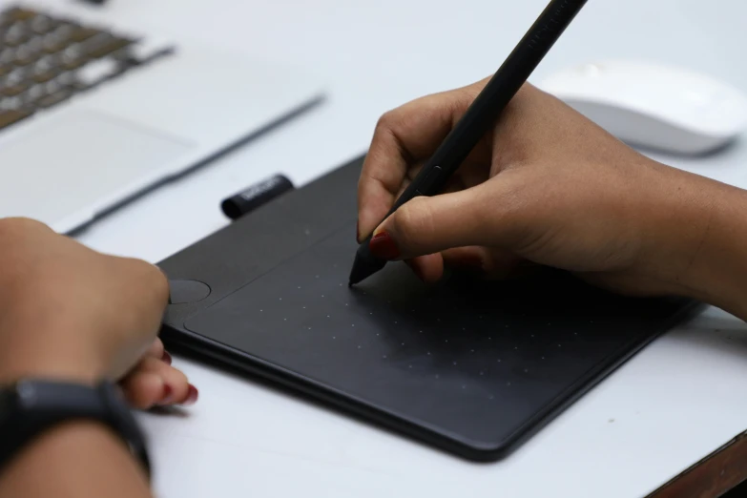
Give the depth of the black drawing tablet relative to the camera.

The camera is 22.4 inches from the black drawing tablet.

